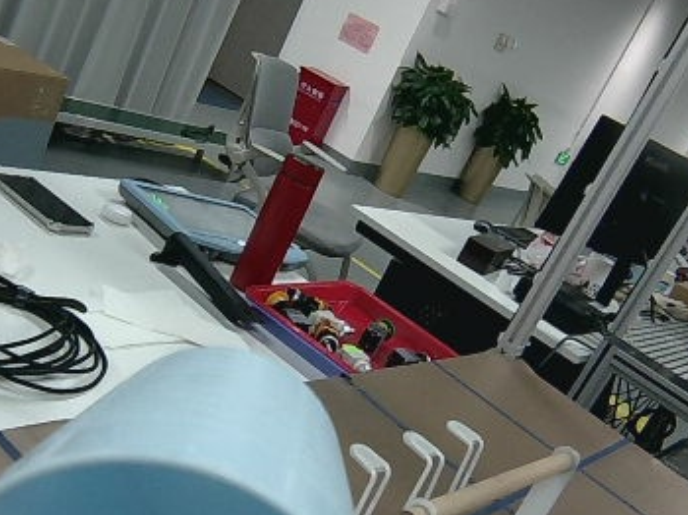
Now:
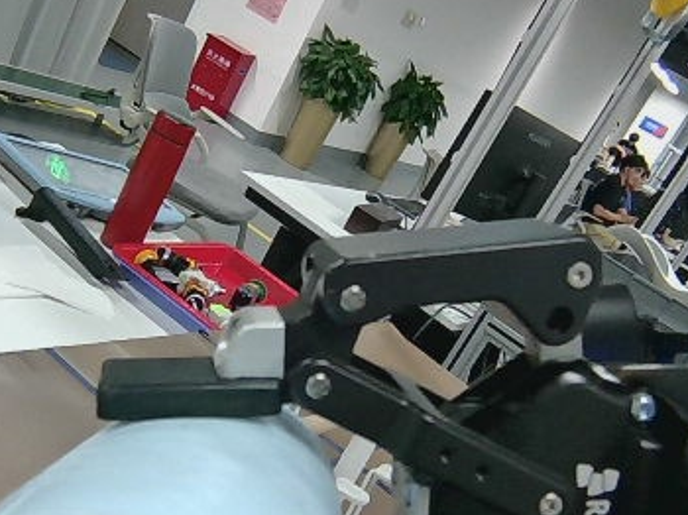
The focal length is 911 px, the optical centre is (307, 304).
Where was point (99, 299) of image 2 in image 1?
[235, 343]
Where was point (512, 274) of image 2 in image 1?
moved
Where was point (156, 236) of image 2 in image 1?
[283, 277]
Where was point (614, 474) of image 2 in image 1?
moved
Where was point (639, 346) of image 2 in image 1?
moved
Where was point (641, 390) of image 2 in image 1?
moved
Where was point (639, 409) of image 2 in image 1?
out of view
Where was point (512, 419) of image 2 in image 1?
moved
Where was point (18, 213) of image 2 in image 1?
[153, 258]
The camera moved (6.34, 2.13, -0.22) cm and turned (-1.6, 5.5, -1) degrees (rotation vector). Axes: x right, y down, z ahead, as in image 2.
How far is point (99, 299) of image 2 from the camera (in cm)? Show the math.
Same point in image 1: (235, 343)
Lens distortion: small
Corrected for the turn = (235, 343) rotated by (1.6, -5.5, 1) degrees = (146, 316)
Parallax in x = 146 - 99 = 47 px
Pixels from centre = 146 - 307 = -161 px
Depth = (focal length * move right - pixels from centre * move ahead) / parallax = (911 * 6.34 - (-161) * (-0.22)) / 47 = (5775.74 - 35.42) / 47 = 5740.32 / 47 = 122.1 cm
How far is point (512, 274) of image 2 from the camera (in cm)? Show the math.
Same point in image 1: it moved, so can't triangulate
Estimated depth: about 18.9 cm
